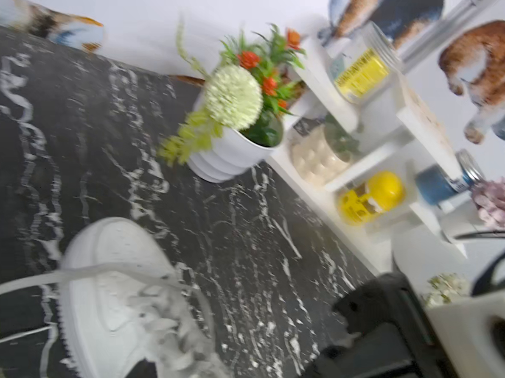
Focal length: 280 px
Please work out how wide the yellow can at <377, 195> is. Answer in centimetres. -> About 6.7 cm
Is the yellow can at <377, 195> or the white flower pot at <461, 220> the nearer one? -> The white flower pot
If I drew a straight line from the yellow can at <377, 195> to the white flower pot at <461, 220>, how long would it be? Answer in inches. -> About 5.3 in
